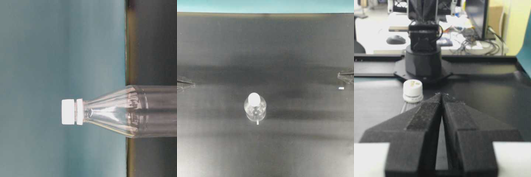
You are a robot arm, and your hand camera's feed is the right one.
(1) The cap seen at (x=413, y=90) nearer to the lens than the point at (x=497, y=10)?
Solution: Yes
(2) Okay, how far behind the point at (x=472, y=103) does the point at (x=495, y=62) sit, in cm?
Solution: Roughly 30.3 cm
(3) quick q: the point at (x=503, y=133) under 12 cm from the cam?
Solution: Yes
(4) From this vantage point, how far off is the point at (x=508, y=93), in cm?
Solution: Roughly 79.1 cm
